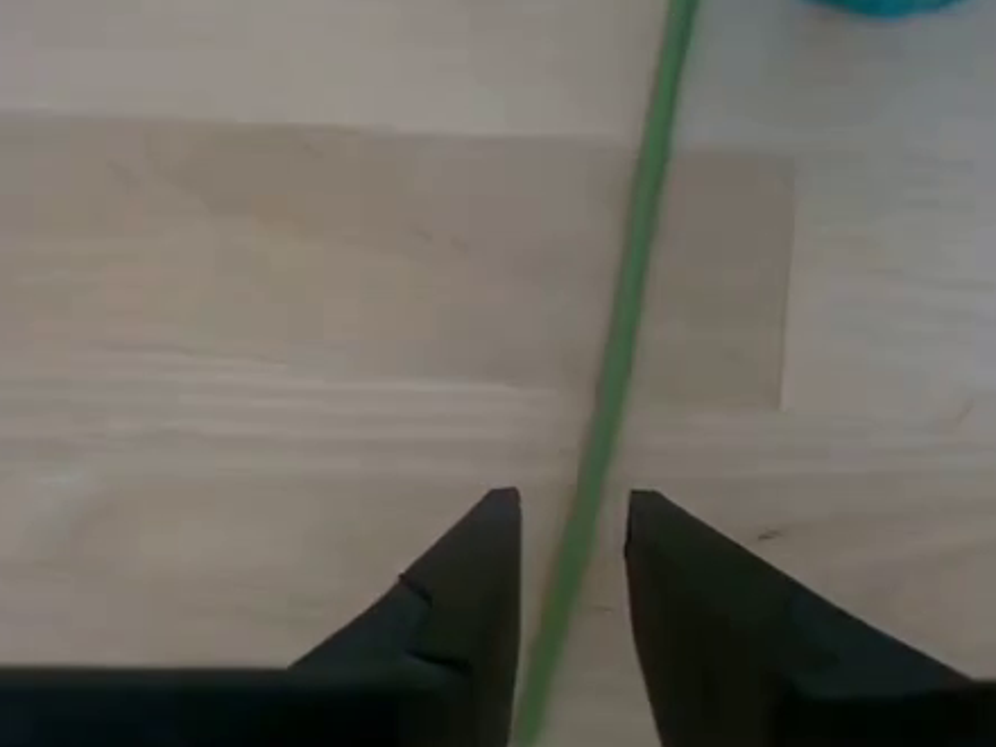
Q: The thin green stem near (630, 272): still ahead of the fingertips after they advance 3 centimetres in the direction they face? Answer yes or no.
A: Yes
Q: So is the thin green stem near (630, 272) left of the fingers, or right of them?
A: right
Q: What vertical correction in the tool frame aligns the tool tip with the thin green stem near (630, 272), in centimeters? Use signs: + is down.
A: -2.8
